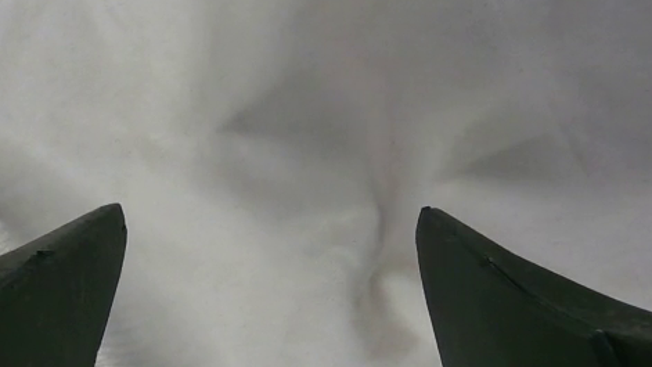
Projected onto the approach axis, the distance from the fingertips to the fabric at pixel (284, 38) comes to 2 inches.
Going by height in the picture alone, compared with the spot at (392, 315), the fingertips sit higher.
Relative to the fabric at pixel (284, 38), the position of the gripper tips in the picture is lower.
